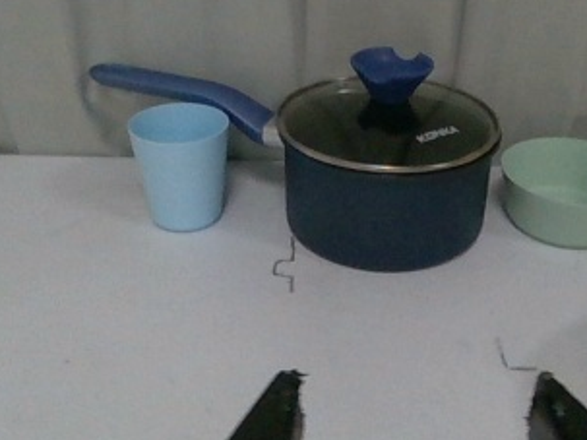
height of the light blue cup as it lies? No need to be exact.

89 millimetres

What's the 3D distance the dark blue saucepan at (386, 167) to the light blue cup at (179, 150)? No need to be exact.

155 millimetres

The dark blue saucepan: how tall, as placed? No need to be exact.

138 millimetres

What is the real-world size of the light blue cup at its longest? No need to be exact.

103 millimetres

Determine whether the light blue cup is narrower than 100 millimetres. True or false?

True

